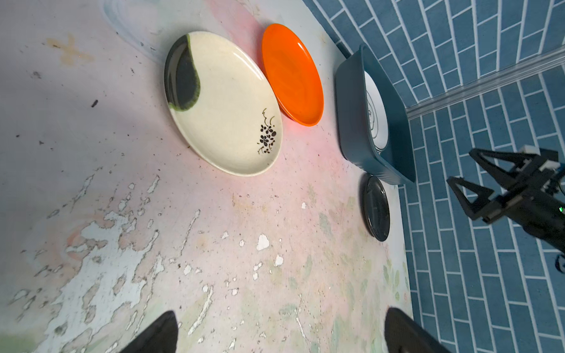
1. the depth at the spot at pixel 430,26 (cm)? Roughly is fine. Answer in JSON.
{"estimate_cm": 55}
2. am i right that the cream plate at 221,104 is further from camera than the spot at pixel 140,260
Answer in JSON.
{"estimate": true}
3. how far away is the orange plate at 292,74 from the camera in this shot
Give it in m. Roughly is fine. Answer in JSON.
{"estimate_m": 0.38}
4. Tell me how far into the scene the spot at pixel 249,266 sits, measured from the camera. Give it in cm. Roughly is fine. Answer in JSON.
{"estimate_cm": 24}
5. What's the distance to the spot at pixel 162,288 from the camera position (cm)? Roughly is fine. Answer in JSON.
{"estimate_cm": 17}
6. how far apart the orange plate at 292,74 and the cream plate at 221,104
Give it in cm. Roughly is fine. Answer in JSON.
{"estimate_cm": 17}
